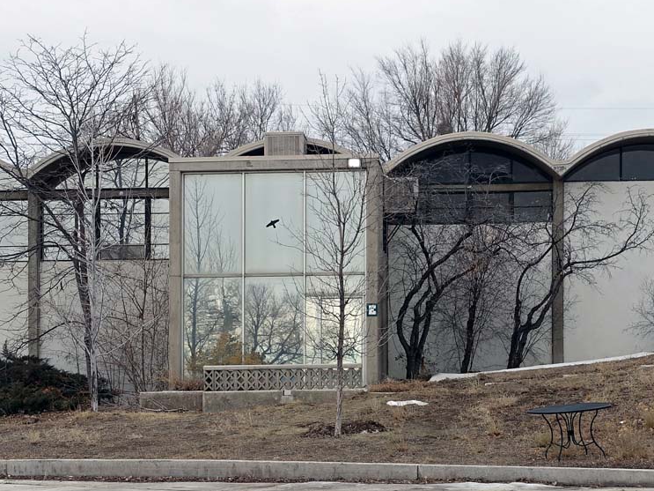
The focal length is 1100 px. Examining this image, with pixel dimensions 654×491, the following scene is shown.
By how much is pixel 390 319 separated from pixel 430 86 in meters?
20.7

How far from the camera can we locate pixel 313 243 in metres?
26.0

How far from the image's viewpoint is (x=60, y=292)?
31948mm

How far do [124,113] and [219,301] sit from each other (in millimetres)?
6416

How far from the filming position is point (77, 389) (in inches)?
1061

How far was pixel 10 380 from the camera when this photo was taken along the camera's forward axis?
86.6 ft

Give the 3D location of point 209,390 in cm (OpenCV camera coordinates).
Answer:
(-264, 328, 2483)

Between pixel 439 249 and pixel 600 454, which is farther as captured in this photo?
pixel 439 249

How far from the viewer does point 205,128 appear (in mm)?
53248

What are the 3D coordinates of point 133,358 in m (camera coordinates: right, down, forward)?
(-5.18, 3.02, 29.35)

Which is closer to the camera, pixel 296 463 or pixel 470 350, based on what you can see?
pixel 296 463

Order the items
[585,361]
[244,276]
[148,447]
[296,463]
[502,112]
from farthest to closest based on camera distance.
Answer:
[502,112] > [585,361] > [244,276] > [148,447] > [296,463]

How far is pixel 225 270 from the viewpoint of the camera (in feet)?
85.8

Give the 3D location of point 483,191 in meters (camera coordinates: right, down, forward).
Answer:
(4.71, -1.62, 33.25)

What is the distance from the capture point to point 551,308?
33231mm

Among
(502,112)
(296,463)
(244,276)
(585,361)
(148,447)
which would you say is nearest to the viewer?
(296,463)

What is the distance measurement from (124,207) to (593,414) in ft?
55.3

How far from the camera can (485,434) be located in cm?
1704

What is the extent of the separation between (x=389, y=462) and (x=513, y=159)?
20.2m

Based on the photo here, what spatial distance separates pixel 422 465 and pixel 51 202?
20.7 metres

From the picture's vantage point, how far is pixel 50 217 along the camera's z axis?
32.3 metres

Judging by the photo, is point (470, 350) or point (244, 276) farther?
point (470, 350)

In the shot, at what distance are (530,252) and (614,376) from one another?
10.6 metres
